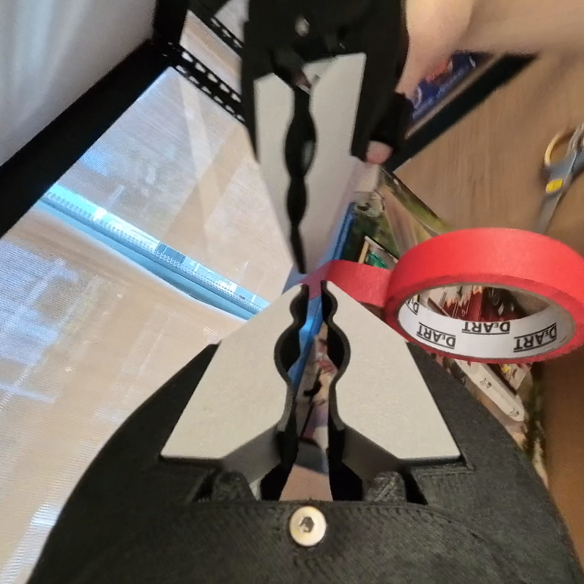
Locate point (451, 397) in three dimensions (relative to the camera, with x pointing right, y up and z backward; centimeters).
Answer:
(4.1, -2.7, -7.2)

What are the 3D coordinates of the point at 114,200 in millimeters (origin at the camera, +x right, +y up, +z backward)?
(-307, 157, -582)

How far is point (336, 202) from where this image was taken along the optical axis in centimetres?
15.5

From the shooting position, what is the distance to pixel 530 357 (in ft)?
0.522

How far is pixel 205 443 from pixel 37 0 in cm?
55.5

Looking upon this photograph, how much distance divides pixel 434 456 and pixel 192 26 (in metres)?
1.016

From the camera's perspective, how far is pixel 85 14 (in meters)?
0.485

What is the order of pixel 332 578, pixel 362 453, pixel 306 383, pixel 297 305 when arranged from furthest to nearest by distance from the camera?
1. pixel 306 383
2. pixel 297 305
3. pixel 362 453
4. pixel 332 578

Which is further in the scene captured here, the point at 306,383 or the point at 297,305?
the point at 306,383

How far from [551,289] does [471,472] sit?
0.096m

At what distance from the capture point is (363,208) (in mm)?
209

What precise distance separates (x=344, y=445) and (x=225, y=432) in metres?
0.028

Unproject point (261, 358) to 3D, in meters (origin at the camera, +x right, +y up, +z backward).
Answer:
(-0.008, -0.020, -0.090)

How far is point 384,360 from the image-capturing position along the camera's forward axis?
0.279ft

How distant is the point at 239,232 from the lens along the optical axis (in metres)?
0.698

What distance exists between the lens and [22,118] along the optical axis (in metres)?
0.483

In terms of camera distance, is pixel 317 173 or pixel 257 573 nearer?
pixel 257 573

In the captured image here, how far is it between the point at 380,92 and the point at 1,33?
1.515 feet

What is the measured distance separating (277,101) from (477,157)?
53.3cm

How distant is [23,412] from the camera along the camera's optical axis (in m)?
0.427

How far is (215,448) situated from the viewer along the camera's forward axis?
6.6 centimetres

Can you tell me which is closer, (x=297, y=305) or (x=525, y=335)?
(x=297, y=305)

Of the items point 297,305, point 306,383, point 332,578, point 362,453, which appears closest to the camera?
point 332,578
